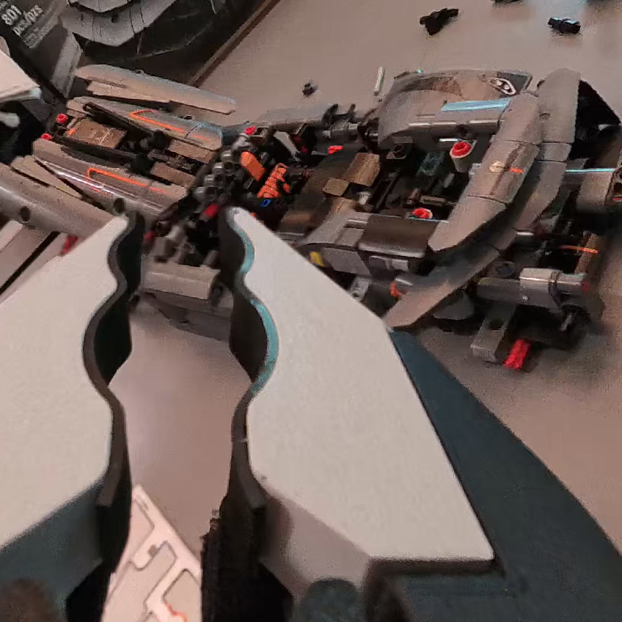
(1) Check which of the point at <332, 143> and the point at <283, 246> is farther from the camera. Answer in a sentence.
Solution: Of the point at <332, 143> and the point at <283, 246>, the more remote from the camera is the point at <332, 143>.
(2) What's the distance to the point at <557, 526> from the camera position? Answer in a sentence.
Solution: The range from the camera to the point at <557, 526> is 75 mm.
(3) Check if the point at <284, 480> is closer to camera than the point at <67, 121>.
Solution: yes
